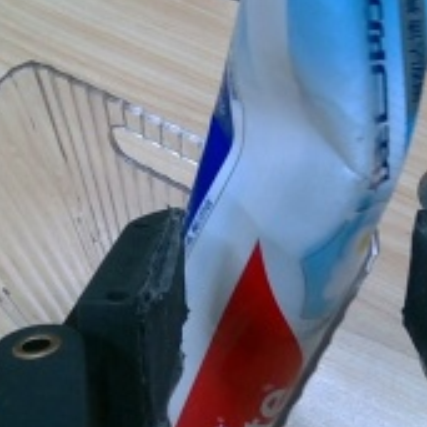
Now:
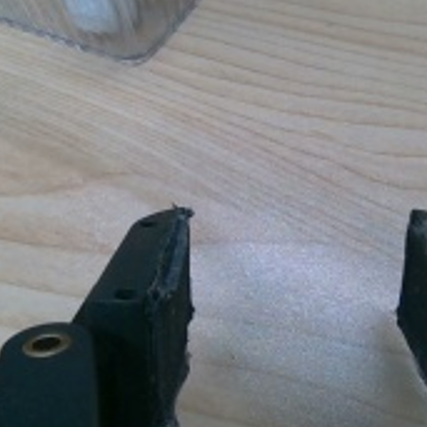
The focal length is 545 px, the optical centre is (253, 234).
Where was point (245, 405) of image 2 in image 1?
out of view
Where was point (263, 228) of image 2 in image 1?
out of view
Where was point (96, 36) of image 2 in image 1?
out of view
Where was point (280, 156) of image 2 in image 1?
out of view
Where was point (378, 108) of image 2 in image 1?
out of view
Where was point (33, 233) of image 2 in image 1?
out of view
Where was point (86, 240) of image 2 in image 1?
out of view
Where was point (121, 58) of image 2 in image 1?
out of view
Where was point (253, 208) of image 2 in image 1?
out of view
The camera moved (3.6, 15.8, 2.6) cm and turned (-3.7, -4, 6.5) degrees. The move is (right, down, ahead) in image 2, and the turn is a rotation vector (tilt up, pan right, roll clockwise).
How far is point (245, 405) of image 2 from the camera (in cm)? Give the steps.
In image 1: out of view, so can't triangulate
Estimated depth ≈ 11.2 cm
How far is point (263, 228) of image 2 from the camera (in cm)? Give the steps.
In image 1: out of view, so can't triangulate
Estimated depth ≈ 13.2 cm
